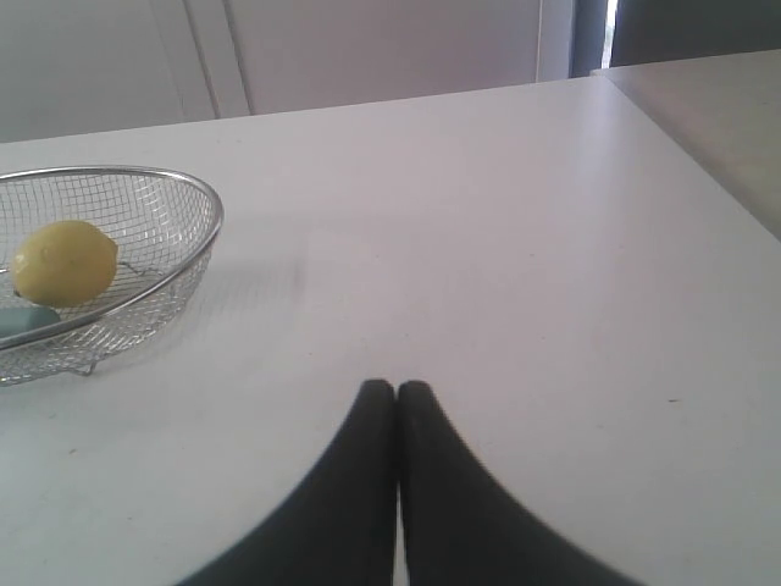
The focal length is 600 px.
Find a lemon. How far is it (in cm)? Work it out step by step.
Location: (64, 265)
Edge pixels: (64, 221), (64, 307)
Size in pixels = 307 - 221 = 86 px
Physical size ≈ 5.9 cm
Depth = focal length * physical size / size in pixels = 600 * 5.9 / 86 = 41.2 cm
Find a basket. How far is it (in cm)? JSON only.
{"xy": [161, 214], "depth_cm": 46.9}
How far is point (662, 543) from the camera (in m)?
0.251
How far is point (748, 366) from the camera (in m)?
0.326
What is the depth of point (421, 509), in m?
0.075
